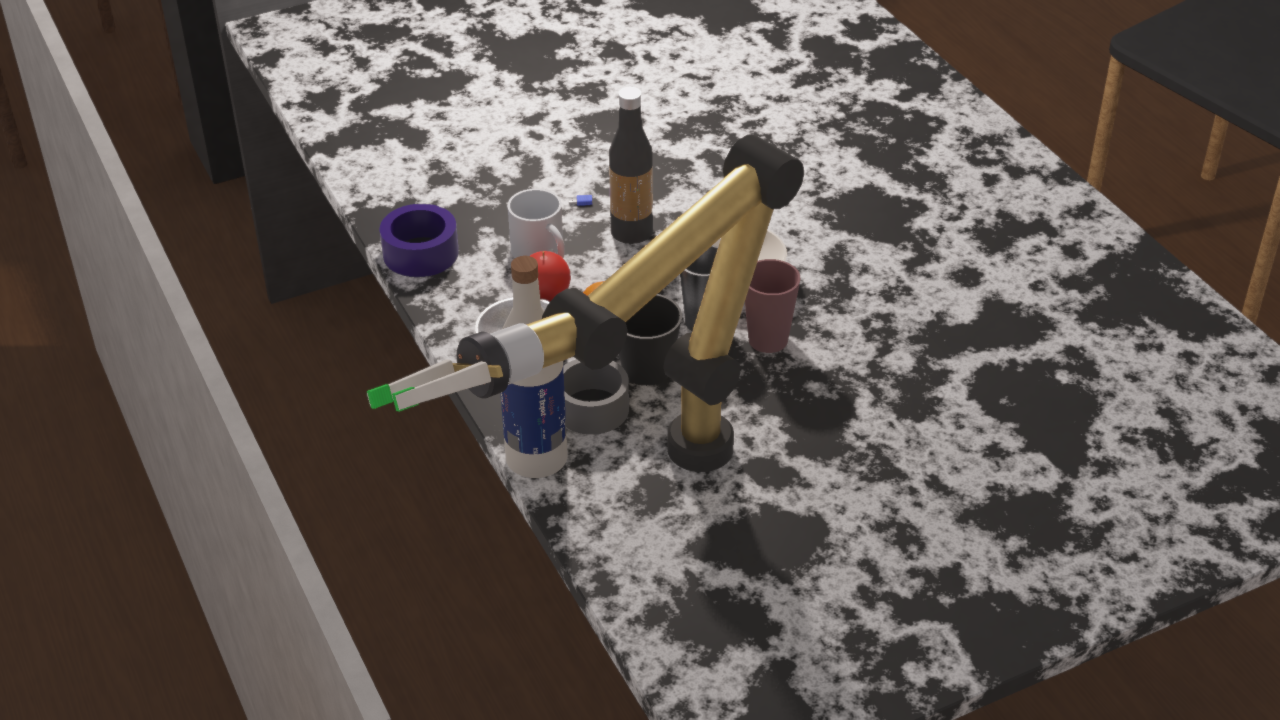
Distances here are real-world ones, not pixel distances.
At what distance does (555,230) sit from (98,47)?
6.709 ft

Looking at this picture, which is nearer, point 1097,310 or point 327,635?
point 327,635

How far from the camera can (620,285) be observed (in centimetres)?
188.7

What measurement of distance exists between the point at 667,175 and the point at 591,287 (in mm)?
352

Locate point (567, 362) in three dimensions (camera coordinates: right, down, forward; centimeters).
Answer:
(-9.4, 0.3, 233.9)

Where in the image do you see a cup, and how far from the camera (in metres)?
[771,304], 2.284 metres

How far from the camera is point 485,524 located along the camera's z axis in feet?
9.677

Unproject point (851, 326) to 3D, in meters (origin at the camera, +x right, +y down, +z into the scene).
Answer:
(0.281, -0.045, 2.389)

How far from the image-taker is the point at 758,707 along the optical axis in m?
1.919

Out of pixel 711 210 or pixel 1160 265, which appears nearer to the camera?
pixel 711 210

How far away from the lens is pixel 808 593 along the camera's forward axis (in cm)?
203.9

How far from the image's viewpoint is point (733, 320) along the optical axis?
2075 mm

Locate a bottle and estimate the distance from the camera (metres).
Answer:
(534,395), 2.091 metres

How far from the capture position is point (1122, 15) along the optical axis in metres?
4.143

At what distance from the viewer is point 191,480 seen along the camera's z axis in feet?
7.520

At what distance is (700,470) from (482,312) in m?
0.391

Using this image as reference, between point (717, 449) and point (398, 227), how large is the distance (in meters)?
0.625

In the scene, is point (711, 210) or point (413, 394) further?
point (711, 210)

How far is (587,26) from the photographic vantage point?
296.8cm
